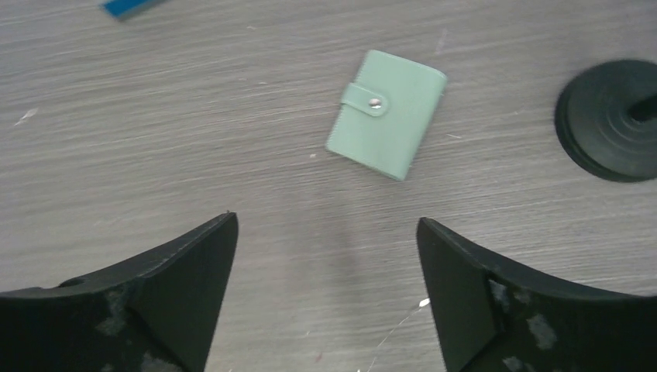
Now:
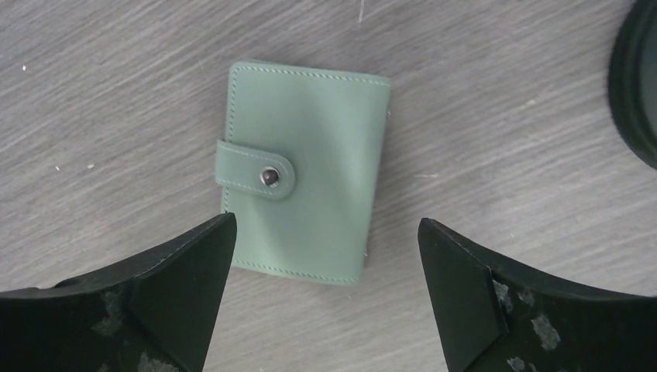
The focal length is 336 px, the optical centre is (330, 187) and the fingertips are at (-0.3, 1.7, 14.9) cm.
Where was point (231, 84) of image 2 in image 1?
[365, 58]
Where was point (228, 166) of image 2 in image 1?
[352, 93]
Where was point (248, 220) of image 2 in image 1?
[352, 124]
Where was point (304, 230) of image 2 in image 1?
[383, 138]
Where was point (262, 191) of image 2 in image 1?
[366, 109]
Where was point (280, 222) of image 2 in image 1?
[371, 130]
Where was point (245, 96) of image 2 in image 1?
[372, 65]
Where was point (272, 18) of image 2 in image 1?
[391, 40]
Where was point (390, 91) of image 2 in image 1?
[446, 82]
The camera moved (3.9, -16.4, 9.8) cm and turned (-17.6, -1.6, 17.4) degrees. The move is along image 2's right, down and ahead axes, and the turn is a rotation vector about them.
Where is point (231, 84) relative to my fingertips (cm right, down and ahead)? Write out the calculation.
In image 1: (365, 58)
Lens distortion: small
Without the rotation = (365, 58) rotated by (17.6, 1.6, -17.4) degrees = (316, -88)
Shift in y = -88 − 84 = -172 px
Pixels from centre = -88 − 187 = -275 px
Depth = (focal length × move down − pixels from centre × move ahead) ÷ shift = (336 × (-16.4) − (-275) × 9.8) ÷ (-172) = (-5510.4 − (-2695)) ÷ (-172) = -2815.4 ÷ (-172) = 16.4 cm
Right of the camera = (x − centre x) × depth ÷ focal length = (231 − 330) × 16.4 ÷ 336 = -4.8 cm
Down from the camera = (y − centre y) × depth ÷ focal length = (84 − 187) × 16.4 ÷ 336 = -5.0 cm
From the fingertips = (right, down, depth) − fingertips = (-4.8, -5.0, 16.4) − (-0.3, 1.7, 14.9) = (-4.5, -6.7, 1.5) cm
Between the fingers? no
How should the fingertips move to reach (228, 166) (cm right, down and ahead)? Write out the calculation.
In image 1: (352, 93)
Lens distortion: small
Without the rotation = (352, 93) rotated by (17.6, 1.6, -17.4) degrees = (315, -36)
Shift in y = -36 − 166 = -202 px
Pixels from centre = -36 − 187 = -223 px
Depth = (focal length × move down − pixels from centre × move ahead) ÷ shift = (336 × (-16.4) − (-223) × 9.8) ÷ (-202) = (-5510.4 − (-2185.4)) ÷ (-202) = -3325 ÷ (-202) = 16.5 cm
Right of the camera = (x − centre x) × depth ÷ focal length = (228 − 330) × 16.5 ÷ 336 = -5.0 cm
Down from the camera = (y − centre y) × depth ÷ focal length = (166 − 187) × 16.5 ÷ 336 = -1.0 cm
From the fingertips = (right, down, depth) − fingertips = (-5.0, -1.0, 16.5) − (-0.3, 1.7, 14.9) = (-4.7, -2.7, 1.6) cm
Between the fingers? no
